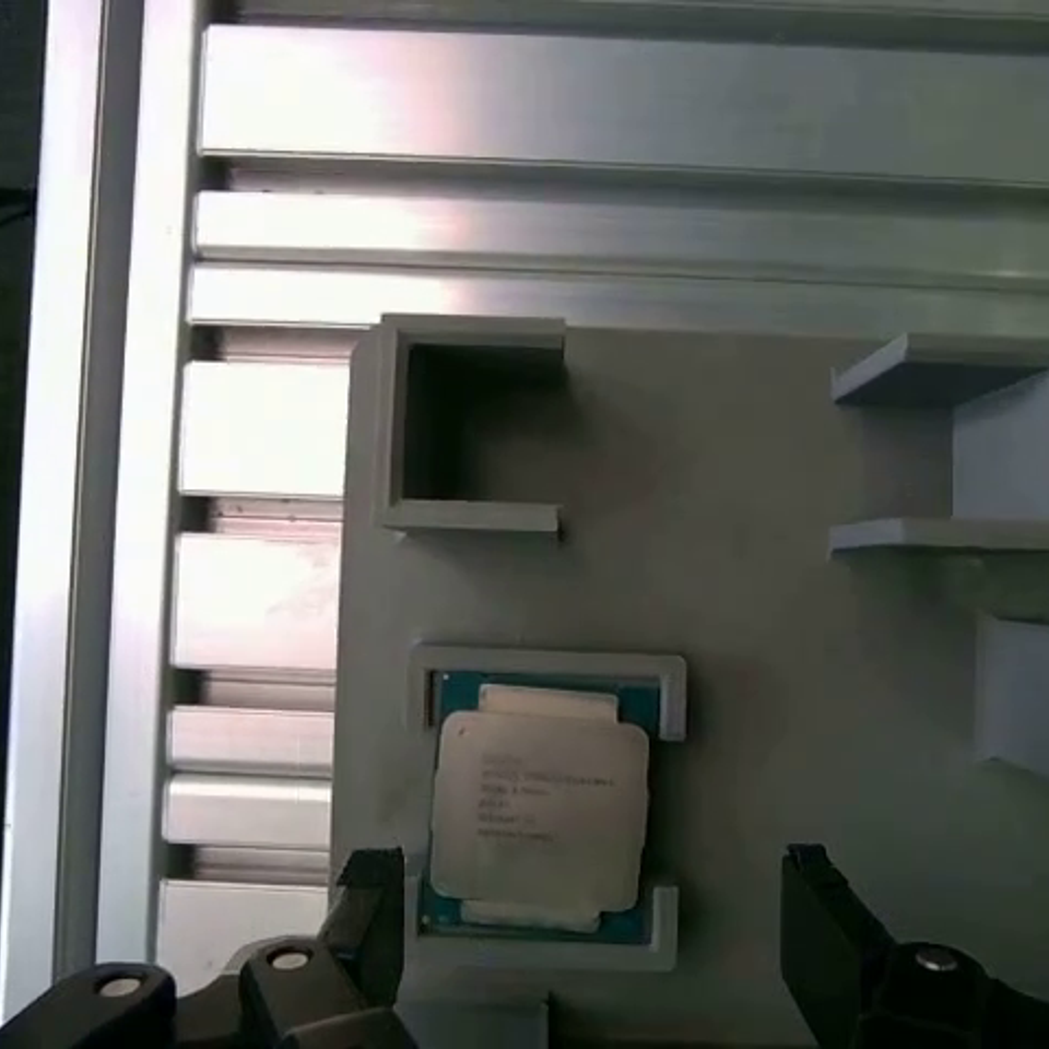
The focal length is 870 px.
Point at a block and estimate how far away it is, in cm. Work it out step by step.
Location: (993, 470)
Opposite edges: (957, 337), (957, 547)
Span in the image = 547 - 337 = 210 px
Actual span ≈ 3.8 cm
Depth = focal length × actual span / span in the image = 870 × 3.8 / 210 = 15.7 cm
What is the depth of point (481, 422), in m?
0.192
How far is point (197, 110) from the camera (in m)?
0.203
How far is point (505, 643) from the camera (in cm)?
19.0
